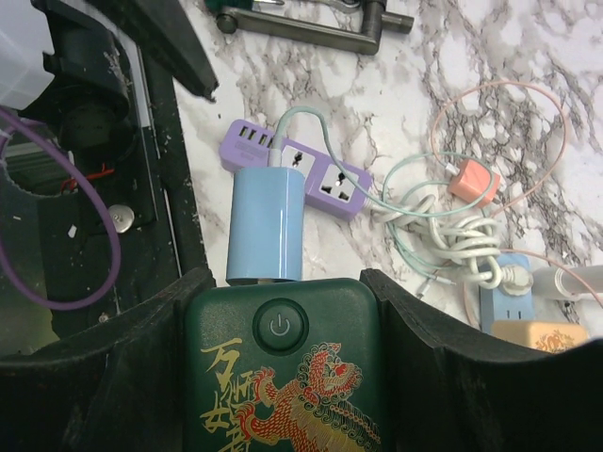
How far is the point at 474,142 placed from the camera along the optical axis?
448mm

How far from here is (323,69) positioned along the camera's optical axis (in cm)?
44.7

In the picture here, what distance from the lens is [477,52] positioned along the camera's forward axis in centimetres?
47.8

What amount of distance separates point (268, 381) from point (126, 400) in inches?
1.40

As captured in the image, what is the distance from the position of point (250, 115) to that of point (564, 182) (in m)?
0.390

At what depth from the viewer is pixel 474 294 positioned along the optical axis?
0.406 m

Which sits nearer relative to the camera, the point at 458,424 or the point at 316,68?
the point at 458,424

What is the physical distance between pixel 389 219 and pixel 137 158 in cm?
27.5

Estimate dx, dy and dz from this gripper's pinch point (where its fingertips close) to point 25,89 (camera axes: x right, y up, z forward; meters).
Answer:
(-0.188, 0.116, 0.106)

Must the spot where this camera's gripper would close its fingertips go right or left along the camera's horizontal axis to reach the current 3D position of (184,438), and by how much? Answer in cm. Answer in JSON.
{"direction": "left", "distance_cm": 2.6}

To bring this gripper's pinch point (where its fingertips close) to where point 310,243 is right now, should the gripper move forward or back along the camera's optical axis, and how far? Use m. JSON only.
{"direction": "forward", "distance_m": 0.249}

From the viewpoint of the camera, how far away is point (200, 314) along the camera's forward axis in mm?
105

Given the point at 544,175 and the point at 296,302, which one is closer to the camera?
the point at 296,302

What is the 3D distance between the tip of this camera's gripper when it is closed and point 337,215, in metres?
0.255

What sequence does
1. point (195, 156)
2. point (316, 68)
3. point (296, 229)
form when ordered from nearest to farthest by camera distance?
1. point (296, 229)
2. point (195, 156)
3. point (316, 68)

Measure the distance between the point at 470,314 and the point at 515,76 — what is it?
0.315 meters

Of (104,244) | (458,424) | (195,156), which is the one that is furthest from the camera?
(195,156)

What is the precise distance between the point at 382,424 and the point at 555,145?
0.494 metres

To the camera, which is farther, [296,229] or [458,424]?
[296,229]

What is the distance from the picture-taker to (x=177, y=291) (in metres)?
0.115

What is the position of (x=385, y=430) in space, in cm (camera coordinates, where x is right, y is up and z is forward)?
(2.1, -5.3, 9.5)

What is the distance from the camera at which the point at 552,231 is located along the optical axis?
17.06 inches

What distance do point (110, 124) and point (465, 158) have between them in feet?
1.214

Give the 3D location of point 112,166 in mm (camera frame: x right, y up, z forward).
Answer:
(-201, 65, 386)

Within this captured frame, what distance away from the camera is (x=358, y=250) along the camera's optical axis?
402mm

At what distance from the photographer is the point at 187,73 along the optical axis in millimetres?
118

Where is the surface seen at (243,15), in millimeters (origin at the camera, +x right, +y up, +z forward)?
(-70, 245, 423)
